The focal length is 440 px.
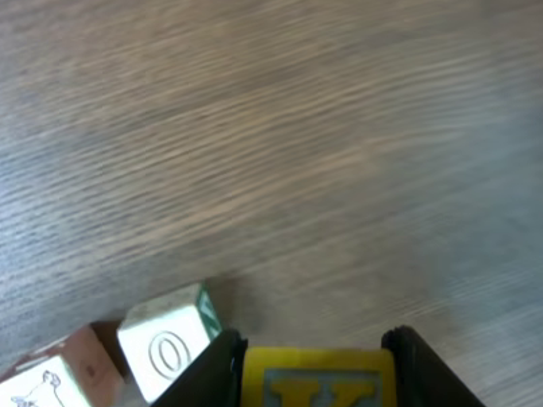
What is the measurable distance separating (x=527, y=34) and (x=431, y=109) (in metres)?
0.058

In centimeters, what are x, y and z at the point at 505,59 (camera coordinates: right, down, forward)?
(10.8, -6.6, 19.0)

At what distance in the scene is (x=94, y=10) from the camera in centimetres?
18.1

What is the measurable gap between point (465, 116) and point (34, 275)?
0.652 ft

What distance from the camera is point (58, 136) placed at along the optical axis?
186mm

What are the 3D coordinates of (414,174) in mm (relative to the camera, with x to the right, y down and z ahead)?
(65, -13, 194)

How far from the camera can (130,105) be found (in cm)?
18.5

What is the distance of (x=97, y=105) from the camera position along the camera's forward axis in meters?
0.185

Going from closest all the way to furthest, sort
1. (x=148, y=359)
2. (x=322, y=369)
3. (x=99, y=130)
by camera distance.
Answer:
(x=322, y=369) < (x=148, y=359) < (x=99, y=130)

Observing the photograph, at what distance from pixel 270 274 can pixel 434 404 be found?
0.445ft

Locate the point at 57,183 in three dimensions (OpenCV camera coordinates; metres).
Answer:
(-0.086, -0.008, 0.188)

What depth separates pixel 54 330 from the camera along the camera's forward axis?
194 millimetres

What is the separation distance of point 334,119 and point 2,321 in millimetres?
163

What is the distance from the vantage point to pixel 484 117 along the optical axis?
0.192 m

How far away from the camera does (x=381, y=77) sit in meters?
0.188

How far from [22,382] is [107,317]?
0.124 ft

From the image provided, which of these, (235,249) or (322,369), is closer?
(322,369)

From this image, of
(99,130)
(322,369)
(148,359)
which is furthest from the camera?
(99,130)

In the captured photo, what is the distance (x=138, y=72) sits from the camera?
0.184 m

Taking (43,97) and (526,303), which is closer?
(43,97)

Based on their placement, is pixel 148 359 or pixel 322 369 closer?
pixel 322 369

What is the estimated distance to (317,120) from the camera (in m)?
0.189
